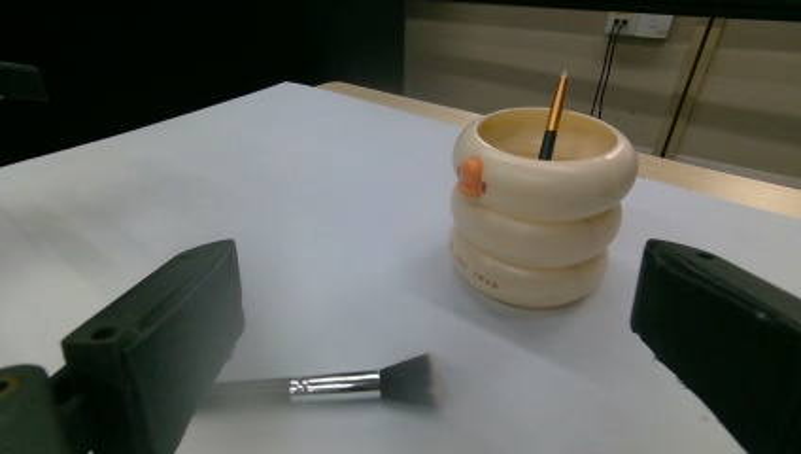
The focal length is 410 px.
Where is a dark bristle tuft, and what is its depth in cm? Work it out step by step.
Pixel: (407, 375)
Opposite edges: (380, 383), (431, 379)
Apparent size = sqrt((431 - 380)**2 + (383 - 379)**2) = 51 px
True size ~ 2.6 cm
Depth = focal length * true size / apparent size = 410 * 2.6 / 51 = 20.9 cm
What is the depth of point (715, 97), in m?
1.198
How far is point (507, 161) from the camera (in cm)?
21.0
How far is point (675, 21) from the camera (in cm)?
116.9
